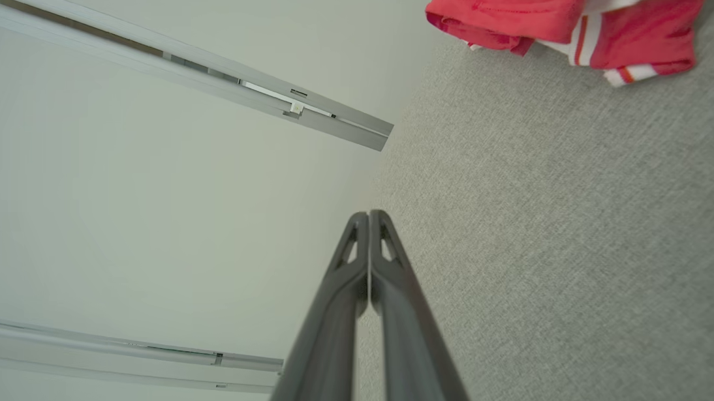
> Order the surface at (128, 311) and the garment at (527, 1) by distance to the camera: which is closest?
The garment at (527, 1).
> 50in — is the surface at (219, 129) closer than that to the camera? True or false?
True.
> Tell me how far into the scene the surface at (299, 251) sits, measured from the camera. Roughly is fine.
Approximately 38in.
